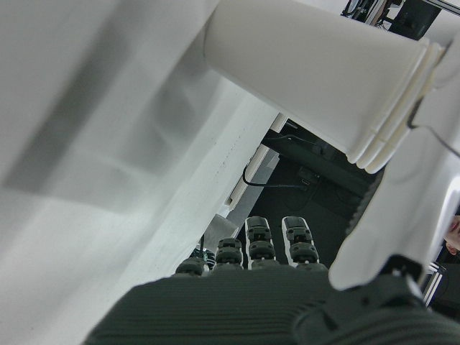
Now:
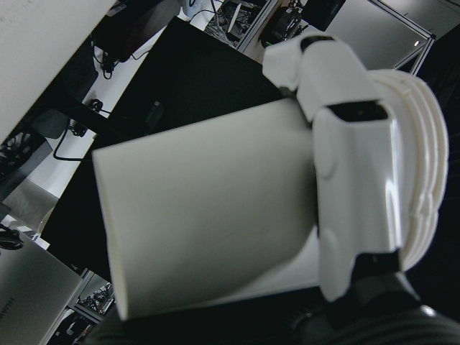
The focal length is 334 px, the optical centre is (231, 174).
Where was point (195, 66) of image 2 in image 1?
hidden
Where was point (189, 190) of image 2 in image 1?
out of view
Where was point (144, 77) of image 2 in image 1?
hidden
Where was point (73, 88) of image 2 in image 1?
hidden
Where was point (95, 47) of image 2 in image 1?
hidden
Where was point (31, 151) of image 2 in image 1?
hidden
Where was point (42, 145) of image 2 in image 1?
hidden
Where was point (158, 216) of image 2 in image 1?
out of view
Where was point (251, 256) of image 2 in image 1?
out of view
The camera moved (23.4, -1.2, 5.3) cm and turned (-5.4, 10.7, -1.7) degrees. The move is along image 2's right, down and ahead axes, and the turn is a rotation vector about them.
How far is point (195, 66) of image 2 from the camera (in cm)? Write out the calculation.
Match in image 1: hidden, so can't triangulate
Depth by eye ≈ 66.1 cm
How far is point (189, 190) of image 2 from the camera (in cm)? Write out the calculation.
Match in image 1: out of view, so can't triangulate
Depth by eye ≈ 11.6 cm
